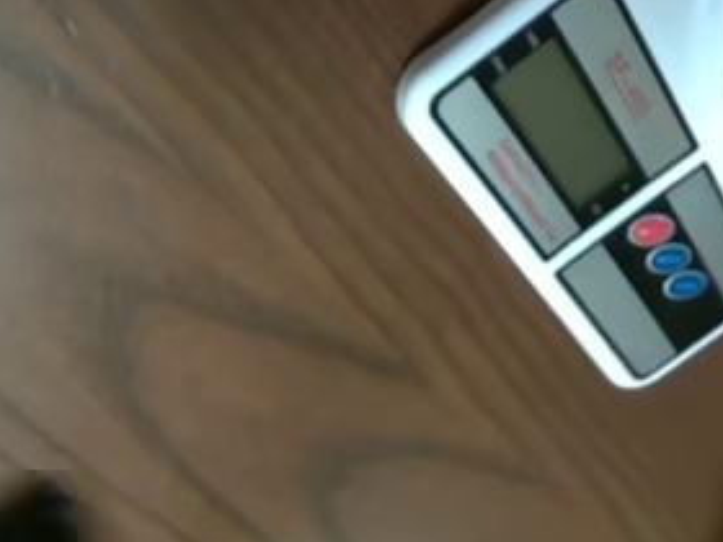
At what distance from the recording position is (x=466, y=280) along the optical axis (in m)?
0.26

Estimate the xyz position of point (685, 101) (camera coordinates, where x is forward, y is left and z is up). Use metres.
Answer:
(0.225, -0.090, 0.047)

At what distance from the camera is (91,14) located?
18.4cm

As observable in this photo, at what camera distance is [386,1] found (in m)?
0.20

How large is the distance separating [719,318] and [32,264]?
0.21 m

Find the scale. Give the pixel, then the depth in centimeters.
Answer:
(618, 156), 23.0 centimeters

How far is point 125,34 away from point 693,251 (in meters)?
0.18

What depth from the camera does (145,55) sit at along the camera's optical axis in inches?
7.58

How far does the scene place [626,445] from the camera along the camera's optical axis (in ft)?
1.07

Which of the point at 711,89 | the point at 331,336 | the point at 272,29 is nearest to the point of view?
the point at 272,29

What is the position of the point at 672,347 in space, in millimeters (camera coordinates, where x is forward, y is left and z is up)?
(281, -106, -26)

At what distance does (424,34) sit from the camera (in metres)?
0.21

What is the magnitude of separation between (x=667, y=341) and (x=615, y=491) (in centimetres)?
8.8

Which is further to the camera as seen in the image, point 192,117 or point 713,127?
point 713,127

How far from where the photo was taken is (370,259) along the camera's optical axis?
241mm

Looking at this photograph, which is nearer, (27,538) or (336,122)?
(27,538)

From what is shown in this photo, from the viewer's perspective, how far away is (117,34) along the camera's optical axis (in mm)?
188

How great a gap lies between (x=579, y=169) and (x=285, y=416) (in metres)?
0.11
